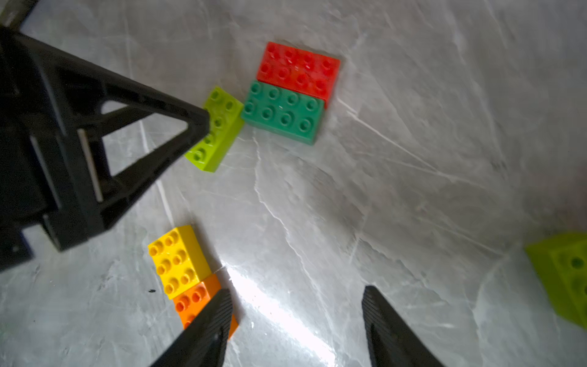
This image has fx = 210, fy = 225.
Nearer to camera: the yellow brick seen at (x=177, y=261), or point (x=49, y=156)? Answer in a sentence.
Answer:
Between the yellow brick seen at (x=177, y=261) and point (x=49, y=156), the one that comes first in depth is point (x=49, y=156).
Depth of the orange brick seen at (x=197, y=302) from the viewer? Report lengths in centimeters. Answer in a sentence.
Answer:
From where the picture was taken, the orange brick seen at (x=197, y=302) is about 16.7 centimetres away.
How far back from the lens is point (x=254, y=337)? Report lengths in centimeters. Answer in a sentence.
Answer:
The camera's distance to point (x=254, y=337) comes out to 17.9 centimetres.
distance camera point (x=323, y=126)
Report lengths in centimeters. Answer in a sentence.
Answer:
Point (x=323, y=126) has a depth from the camera of 18.2 centimetres.
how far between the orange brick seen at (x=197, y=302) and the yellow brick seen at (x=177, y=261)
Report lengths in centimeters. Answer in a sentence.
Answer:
The orange brick seen at (x=197, y=302) and the yellow brick seen at (x=177, y=261) sit about 3.5 centimetres from each other.
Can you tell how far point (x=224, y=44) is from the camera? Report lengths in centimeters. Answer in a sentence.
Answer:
The z-distance from the camera to point (x=224, y=44) is 20.2 centimetres.
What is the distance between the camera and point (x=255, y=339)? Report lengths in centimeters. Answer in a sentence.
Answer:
The distance between the lens and point (x=255, y=339) is 17.9 centimetres.
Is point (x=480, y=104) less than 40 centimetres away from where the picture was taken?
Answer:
Yep.
